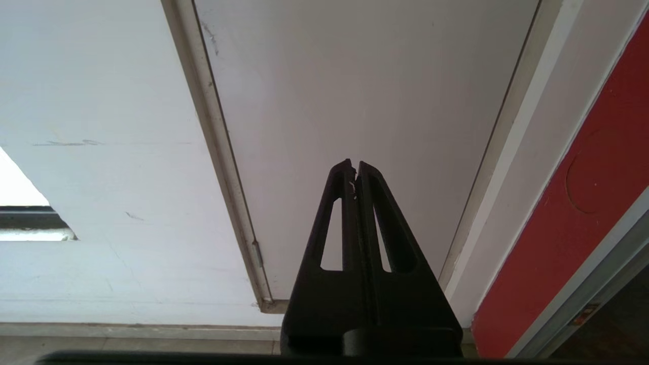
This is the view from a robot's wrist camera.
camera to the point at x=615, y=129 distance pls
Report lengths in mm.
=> 487 mm
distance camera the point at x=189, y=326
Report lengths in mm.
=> 1101 mm
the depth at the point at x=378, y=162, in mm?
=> 669 mm
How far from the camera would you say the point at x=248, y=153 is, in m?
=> 0.661 m
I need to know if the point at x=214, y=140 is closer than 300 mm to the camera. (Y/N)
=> N
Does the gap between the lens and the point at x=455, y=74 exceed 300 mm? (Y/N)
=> Y
